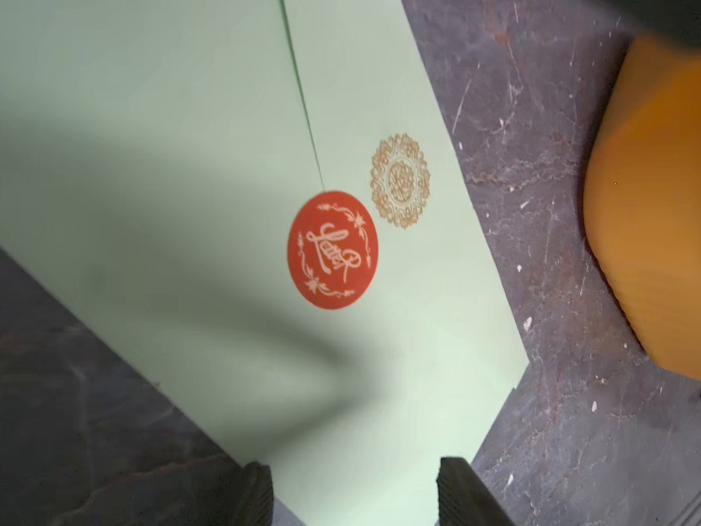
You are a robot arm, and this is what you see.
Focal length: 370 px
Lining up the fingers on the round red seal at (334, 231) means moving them 0.2 inches left and 2.0 inches up.
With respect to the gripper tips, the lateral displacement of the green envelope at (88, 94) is 1.9 inches left.
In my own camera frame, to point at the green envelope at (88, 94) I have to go up.
